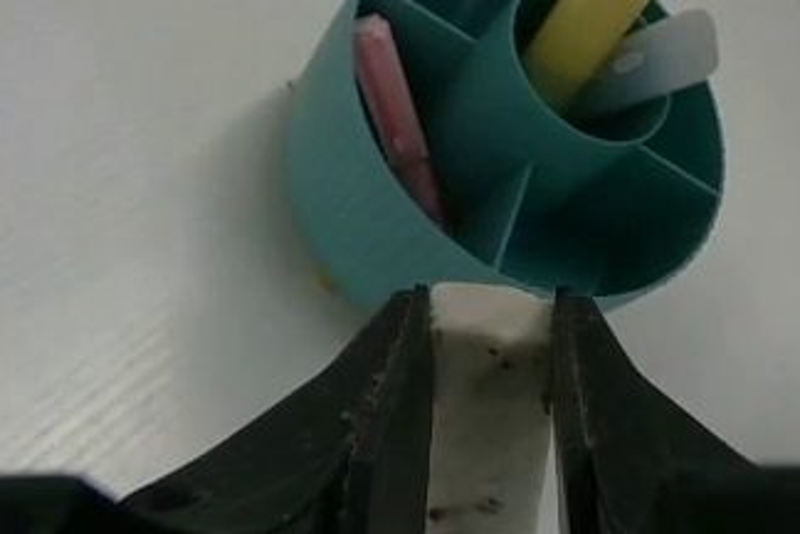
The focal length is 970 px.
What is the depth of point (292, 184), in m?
0.341
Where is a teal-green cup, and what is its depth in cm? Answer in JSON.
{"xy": [603, 208], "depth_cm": 37.2}
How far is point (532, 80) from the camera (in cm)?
32.5
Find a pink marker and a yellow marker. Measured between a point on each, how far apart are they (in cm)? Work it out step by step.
Pink marker: pixel (376, 63), depth ~ 30.3 cm
Yellow marker: pixel (603, 1), depth ~ 30.8 cm
Difference in the image plane ~ 7.4 cm
Depth difference = 30.8 - 30.3 = 0.5 cm
Distance = sqrt(difference in the image plane**2 + depth difference**2) = sqrt(7.4**2 + 0.5**2) = 7.4 cm
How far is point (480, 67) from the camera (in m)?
0.311
